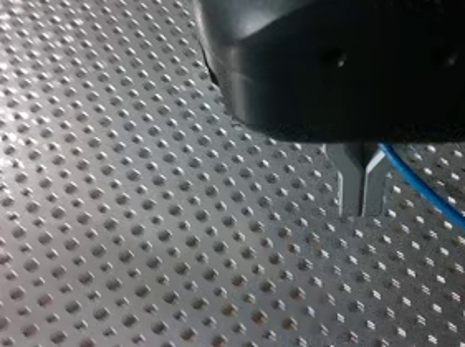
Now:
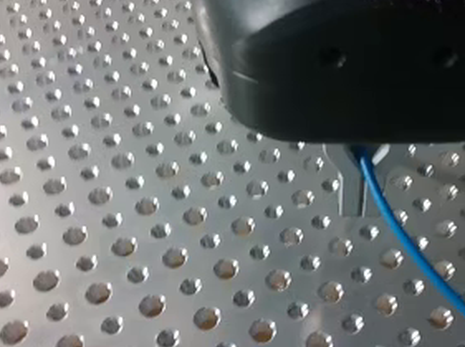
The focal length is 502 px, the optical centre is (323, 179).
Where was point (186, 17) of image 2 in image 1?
hidden
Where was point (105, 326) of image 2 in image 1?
[227, 264]
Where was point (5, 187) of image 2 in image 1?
[158, 187]
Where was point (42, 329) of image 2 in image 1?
[196, 266]
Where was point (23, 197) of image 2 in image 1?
[169, 193]
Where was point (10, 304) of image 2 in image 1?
[178, 254]
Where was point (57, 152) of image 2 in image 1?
[181, 163]
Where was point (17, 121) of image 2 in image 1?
[153, 143]
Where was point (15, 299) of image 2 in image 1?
[179, 252]
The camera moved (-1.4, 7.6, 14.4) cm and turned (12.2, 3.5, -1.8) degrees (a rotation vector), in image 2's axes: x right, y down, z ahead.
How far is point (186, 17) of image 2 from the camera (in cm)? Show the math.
In image 1: hidden, so can't triangulate
Depth: about 29.1 cm
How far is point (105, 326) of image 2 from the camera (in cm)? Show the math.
In image 1: (227, 264)
Lens distortion: small
Without the rotation = (227, 264) rotated by (-12.2, -3.5, 1.8) degrees = (183, 378)
Disparity in x = 183 - 105 = 78 px
Pixels from centre = 183 - 323 = -140 px
Depth = (focal length * move right - pixels from centre * move ahead) / disparity = (502 * (-1.4) - (-140) * 14.4) / 78 = (-702.8 - (-2016)) / 78 = 1313.2 / 78 = 16.8 cm
